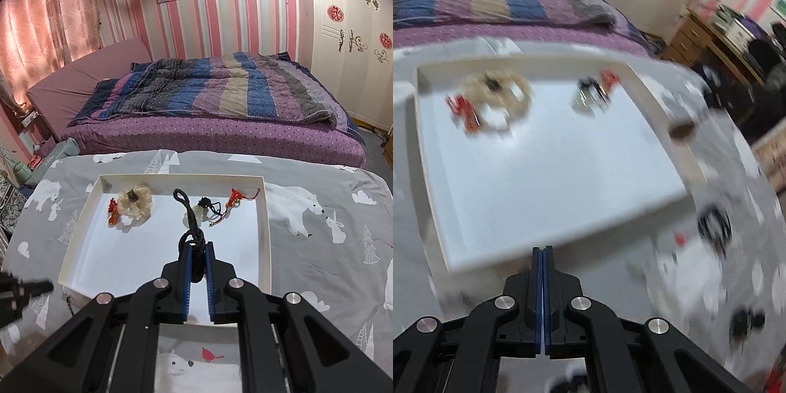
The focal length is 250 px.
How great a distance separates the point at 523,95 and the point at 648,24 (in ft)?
9.891

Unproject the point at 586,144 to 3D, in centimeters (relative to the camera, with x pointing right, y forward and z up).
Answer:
(-0.3, 29.4, 6.3)

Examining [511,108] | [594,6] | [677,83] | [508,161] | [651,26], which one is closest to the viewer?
[508,161]

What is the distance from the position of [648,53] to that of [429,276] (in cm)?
139.5

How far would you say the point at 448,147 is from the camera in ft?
0.707

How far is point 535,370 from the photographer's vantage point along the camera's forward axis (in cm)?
16.8

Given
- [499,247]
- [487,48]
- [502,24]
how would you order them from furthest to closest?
[502,24] > [487,48] > [499,247]

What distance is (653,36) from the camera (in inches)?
102.68

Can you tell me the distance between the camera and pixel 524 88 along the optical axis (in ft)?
0.875

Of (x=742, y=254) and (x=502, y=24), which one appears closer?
(x=742, y=254)

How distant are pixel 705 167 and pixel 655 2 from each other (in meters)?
2.818

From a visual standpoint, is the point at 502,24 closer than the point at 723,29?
Yes

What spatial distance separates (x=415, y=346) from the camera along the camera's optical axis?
47 mm

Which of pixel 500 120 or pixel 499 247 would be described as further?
pixel 500 120

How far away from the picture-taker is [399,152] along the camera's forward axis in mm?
189

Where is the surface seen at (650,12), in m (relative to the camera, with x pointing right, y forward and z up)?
(0.835, 2.247, 2.104)

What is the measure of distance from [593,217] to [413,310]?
0.191 metres

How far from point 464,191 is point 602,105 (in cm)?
23.0

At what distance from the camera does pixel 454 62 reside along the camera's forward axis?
230 mm

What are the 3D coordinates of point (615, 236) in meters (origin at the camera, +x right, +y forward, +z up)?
(0.028, 0.257, -0.041)

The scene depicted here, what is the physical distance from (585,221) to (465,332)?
0.194m

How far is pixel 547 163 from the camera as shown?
259 mm

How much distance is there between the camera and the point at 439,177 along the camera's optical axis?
20.0cm
